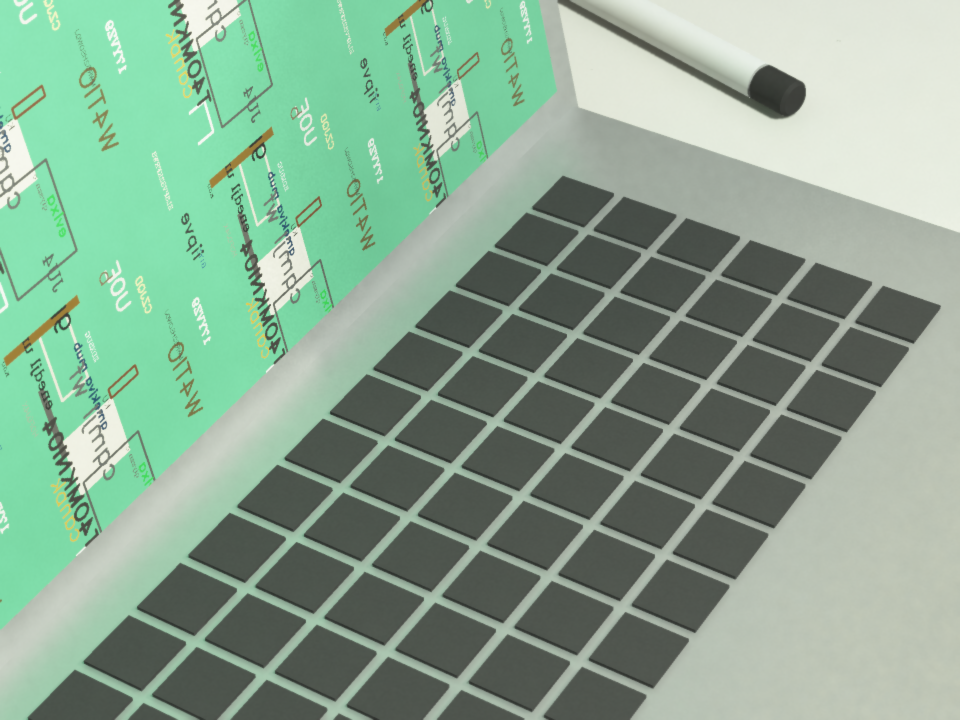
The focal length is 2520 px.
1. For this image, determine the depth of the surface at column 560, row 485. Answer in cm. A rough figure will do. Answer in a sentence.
The surface at column 560, row 485 sits 59 cm from the camera.
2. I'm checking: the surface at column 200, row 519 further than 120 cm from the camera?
No
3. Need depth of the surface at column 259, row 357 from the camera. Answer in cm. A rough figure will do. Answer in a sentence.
The camera depth at the surface at column 259, row 357 is 61 cm.
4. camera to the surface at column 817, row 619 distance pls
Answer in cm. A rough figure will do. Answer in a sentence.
The picture puts the surface at column 817, row 619 at a depth of 56 cm.
